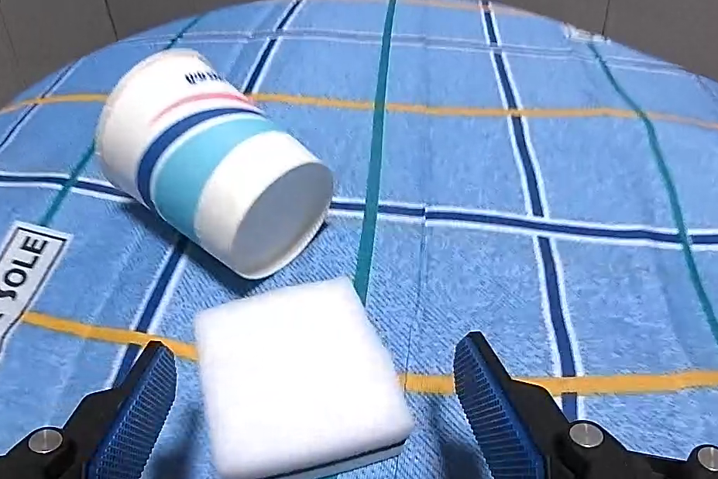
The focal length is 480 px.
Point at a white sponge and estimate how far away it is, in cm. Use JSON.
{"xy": [305, 399], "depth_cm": 12.3}
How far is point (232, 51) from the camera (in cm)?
31.8
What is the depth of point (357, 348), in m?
0.13
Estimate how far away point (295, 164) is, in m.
0.16
